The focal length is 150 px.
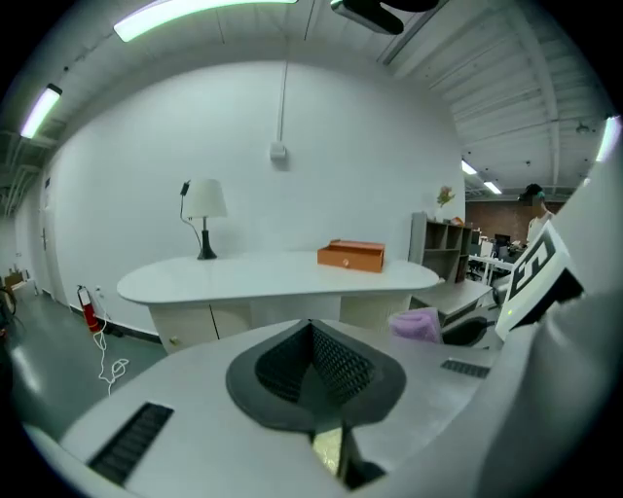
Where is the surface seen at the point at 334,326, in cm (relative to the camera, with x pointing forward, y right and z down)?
(9.7, 1.7, 5.5)

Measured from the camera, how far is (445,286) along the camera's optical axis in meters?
1.009

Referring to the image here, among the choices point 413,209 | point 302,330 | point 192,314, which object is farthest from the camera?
point 413,209

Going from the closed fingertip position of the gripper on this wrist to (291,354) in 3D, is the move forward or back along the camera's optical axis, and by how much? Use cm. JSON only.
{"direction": "back", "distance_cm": 2.8}

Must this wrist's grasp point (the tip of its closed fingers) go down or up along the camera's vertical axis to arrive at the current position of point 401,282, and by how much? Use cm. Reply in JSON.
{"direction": "down", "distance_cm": 4.6}

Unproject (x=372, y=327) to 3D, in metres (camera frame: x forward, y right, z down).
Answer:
(0.461, 0.221, 0.277)

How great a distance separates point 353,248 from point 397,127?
1.102m

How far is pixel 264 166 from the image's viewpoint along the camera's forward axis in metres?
0.757

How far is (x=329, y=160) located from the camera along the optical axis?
81.5 cm

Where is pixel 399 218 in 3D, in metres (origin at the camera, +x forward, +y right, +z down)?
(0.966, 0.656, -0.226)

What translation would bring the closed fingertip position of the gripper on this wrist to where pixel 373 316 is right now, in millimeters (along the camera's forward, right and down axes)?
(343, 208, 177)

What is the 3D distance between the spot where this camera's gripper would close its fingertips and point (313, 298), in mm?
253

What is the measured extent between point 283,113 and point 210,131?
463 mm

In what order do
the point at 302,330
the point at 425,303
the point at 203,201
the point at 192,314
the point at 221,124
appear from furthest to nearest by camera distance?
the point at 425,303, the point at 221,124, the point at 203,201, the point at 192,314, the point at 302,330

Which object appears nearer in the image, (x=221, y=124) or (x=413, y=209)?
(x=221, y=124)

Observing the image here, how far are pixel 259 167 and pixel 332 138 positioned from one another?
0.492 metres

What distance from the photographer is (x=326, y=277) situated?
1.427 feet

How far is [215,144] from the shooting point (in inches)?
26.53

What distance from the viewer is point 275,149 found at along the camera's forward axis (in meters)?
0.719

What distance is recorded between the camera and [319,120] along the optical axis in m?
0.760

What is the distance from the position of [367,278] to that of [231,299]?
1.233 feet

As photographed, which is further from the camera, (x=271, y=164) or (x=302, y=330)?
(x=271, y=164)

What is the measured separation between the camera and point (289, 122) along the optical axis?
73.2 cm

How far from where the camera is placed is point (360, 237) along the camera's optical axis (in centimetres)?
93.3

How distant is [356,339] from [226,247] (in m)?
0.880

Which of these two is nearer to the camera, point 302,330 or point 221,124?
point 302,330

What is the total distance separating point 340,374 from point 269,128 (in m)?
1.059
